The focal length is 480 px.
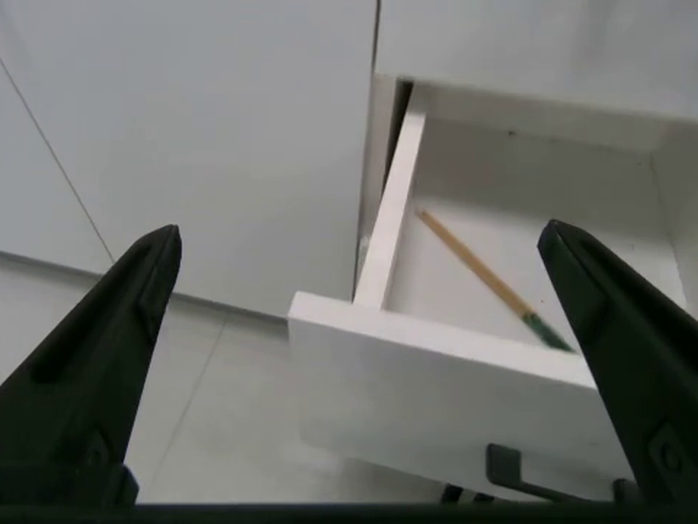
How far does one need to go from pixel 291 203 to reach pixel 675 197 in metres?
0.424

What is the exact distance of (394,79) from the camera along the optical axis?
388 millimetres

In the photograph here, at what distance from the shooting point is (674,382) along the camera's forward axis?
82 millimetres

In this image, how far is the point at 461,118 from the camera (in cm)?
62.9

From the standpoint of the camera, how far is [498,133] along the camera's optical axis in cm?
62.6

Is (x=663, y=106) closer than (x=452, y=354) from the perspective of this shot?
No

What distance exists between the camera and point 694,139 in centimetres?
51.9

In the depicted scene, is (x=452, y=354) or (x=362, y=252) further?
(x=362, y=252)

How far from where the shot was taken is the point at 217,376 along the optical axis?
2.613 feet

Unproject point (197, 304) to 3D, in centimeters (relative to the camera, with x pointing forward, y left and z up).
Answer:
(87.2, 28.4, -8.0)

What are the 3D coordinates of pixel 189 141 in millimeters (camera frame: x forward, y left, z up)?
(490, 167, 126)

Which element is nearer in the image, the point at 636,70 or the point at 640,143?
the point at 636,70

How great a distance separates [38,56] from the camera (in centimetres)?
46.1

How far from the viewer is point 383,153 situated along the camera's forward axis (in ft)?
1.454

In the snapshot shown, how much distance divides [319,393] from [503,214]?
0.334 meters

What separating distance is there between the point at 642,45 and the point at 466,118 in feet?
0.997

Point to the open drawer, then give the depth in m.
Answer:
(426, 357), 0.252 m

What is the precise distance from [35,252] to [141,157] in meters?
0.412
